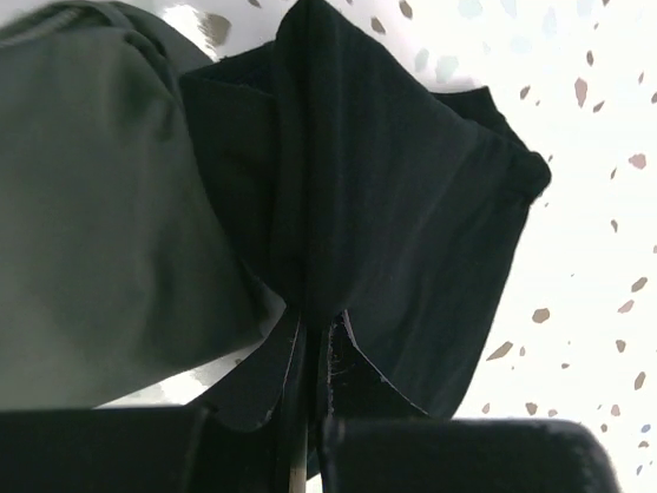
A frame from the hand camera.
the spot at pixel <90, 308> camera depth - 0.222 m
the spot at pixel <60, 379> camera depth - 0.224 m
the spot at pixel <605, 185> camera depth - 0.350 m
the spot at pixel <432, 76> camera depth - 0.274 m
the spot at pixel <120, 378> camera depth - 0.235 m
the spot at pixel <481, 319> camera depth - 0.322 m
